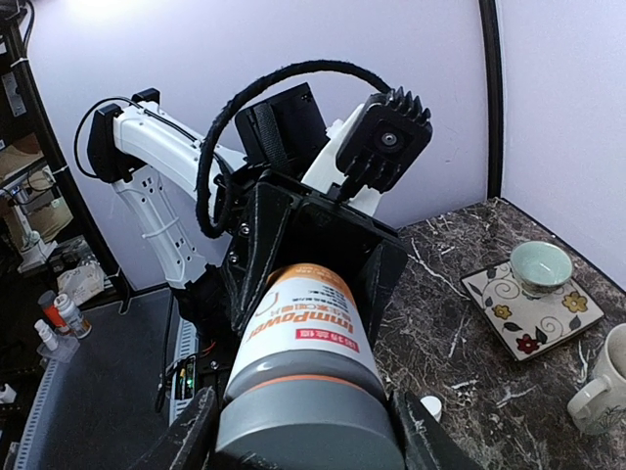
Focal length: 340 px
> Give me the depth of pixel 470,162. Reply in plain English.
Somewhere near 0.791 metres.
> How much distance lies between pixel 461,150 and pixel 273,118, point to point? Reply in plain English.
I get 0.686 metres.
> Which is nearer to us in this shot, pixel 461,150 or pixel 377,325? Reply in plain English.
Pixel 377,325 is closer.
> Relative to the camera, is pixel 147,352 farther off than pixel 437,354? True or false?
True
